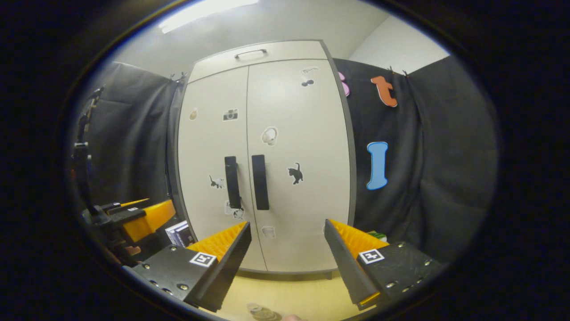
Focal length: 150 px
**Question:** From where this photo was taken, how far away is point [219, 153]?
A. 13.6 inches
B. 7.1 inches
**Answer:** A

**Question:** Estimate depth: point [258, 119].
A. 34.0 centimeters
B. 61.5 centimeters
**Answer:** A

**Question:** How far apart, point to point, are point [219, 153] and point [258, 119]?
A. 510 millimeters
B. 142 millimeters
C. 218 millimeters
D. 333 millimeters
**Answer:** B

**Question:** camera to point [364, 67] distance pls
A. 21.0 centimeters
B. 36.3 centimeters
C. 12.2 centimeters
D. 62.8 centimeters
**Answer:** D

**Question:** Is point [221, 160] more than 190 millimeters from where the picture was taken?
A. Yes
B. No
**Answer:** A

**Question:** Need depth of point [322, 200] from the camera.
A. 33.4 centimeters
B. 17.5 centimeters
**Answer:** A

